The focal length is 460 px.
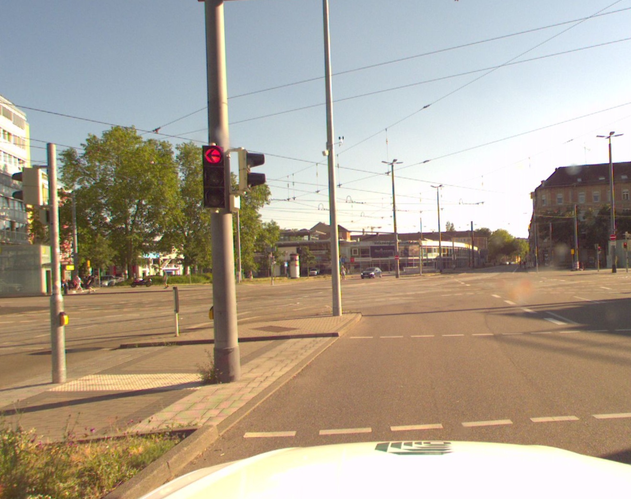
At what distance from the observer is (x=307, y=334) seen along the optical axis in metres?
10.5

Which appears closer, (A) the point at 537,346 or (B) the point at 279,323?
(A) the point at 537,346

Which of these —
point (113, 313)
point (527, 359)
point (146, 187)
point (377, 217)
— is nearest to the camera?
point (527, 359)

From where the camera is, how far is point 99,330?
1473 centimetres

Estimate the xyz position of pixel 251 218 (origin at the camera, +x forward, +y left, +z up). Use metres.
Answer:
(74.64, 8.92, 4.64)

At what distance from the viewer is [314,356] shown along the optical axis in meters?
8.14

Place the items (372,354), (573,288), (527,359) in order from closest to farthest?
(527,359)
(372,354)
(573,288)

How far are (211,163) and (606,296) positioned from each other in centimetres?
1885

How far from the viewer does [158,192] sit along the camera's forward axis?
61.5 meters

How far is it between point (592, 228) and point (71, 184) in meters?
77.1

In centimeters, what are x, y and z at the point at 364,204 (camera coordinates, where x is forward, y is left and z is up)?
(2805, -316, 270)

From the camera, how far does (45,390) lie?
23.7 ft

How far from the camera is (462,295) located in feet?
69.5

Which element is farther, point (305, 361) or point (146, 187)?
point (146, 187)

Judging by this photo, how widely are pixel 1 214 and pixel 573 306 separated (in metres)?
66.5

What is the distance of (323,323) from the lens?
11907 millimetres

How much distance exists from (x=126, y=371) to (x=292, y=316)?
7.78 m

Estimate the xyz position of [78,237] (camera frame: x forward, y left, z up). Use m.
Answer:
(59.19, 25.82, 1.23)

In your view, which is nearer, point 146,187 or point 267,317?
point 267,317

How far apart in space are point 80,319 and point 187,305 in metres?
5.89

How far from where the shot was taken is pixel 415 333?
1047 centimetres

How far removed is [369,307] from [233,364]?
11.2 m

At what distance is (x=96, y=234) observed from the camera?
61990 mm
